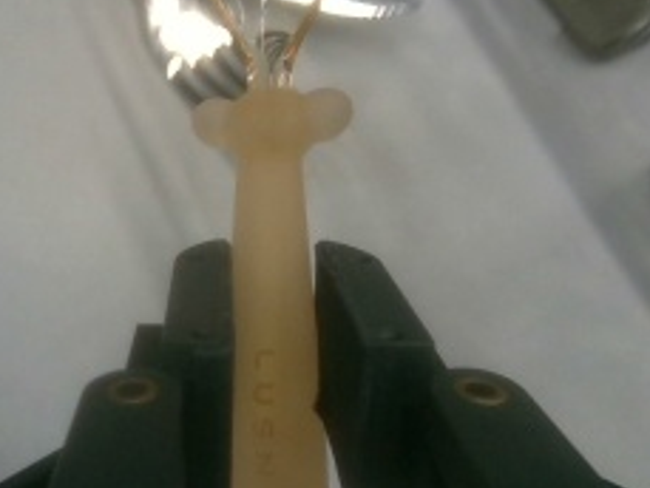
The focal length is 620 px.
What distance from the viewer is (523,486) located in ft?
0.191

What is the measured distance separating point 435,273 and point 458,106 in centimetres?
5.0

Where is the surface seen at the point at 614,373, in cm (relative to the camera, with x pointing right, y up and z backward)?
(7.2, -3.3, -17.0)

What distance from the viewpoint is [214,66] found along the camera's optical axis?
171mm

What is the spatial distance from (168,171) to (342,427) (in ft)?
0.335

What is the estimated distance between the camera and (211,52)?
172mm

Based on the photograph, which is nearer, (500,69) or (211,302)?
(211,302)

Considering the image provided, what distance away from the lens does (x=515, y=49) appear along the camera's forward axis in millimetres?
192

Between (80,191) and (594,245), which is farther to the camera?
(594,245)

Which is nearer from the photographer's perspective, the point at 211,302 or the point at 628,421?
the point at 211,302

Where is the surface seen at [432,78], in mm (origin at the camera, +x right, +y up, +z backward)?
(30, 47, -184)

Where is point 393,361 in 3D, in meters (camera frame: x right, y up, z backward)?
(0.008, -0.014, -0.073)

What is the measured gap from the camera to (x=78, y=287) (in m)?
0.148

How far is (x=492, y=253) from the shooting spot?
0.566 ft

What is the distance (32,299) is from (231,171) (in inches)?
2.41

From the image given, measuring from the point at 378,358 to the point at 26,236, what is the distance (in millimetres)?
112

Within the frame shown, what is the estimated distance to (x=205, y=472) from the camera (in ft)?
0.234

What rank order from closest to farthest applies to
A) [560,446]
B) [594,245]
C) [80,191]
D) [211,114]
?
[560,446] → [211,114] → [80,191] → [594,245]

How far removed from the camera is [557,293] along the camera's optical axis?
173 millimetres

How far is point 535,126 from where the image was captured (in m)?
0.186

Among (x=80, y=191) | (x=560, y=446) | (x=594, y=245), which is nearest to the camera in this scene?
(x=560, y=446)

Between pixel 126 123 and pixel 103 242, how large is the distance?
0.034 metres
